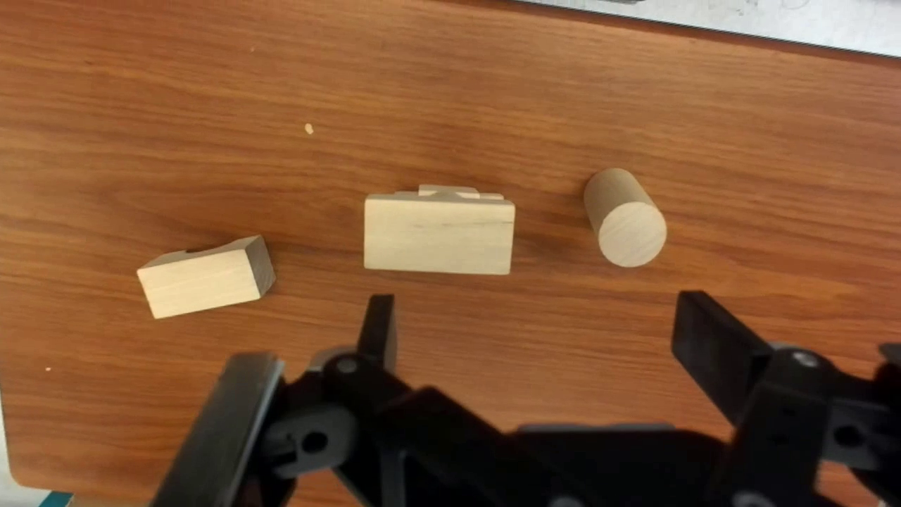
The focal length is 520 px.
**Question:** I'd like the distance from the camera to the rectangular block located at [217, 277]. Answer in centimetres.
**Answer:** ~28.1 centimetres

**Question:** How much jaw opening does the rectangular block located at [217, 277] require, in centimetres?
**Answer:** ~3.2 centimetres

